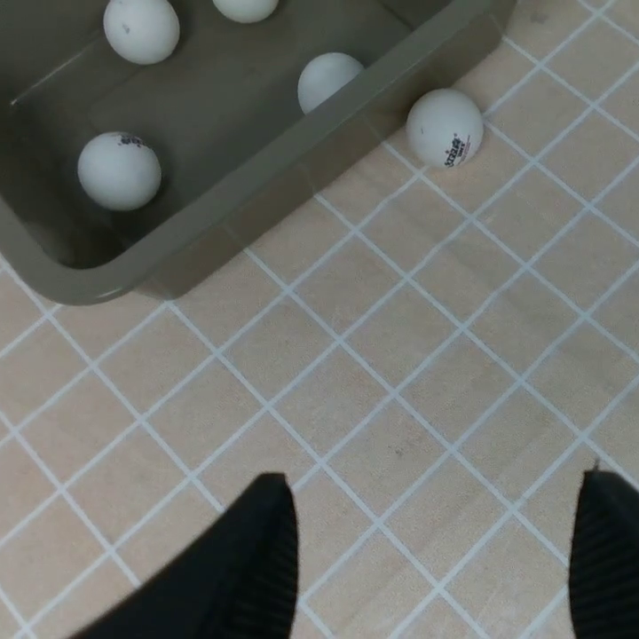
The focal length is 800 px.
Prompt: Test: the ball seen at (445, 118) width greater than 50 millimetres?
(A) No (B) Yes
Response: (A)

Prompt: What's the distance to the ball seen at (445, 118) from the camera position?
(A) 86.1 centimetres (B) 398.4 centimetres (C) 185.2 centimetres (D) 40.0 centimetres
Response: (D)

